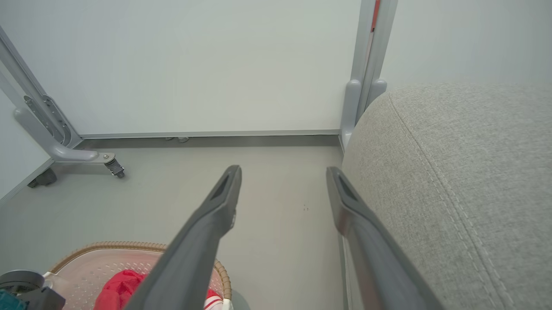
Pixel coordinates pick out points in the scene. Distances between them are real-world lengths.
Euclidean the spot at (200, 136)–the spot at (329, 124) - 42.7 cm.
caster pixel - (114, 168)
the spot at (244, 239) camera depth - 48.4 cm.
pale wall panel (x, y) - (216, 65)
